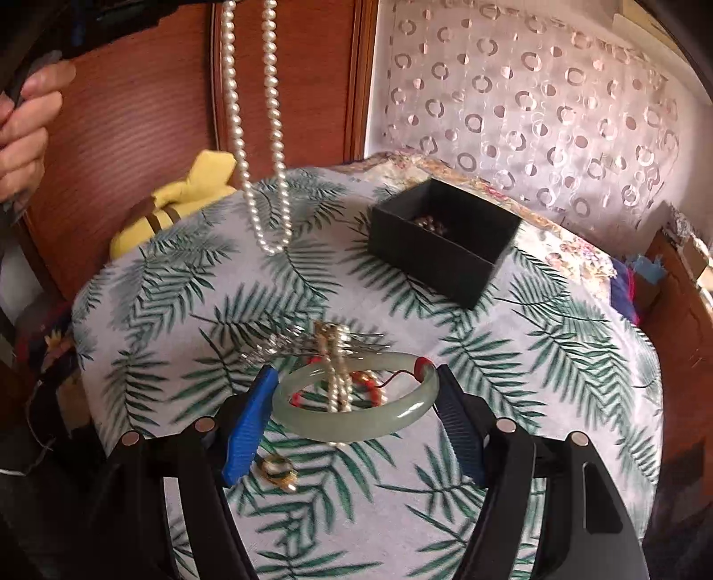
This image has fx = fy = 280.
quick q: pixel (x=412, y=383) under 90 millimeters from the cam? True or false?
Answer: false
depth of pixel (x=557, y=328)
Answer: about 23 centimeters
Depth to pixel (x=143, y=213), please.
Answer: about 44 centimeters
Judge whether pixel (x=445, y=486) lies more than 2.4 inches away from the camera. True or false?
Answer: true
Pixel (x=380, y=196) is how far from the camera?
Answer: about 39 centimeters
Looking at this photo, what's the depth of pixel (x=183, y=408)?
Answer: about 16 centimeters
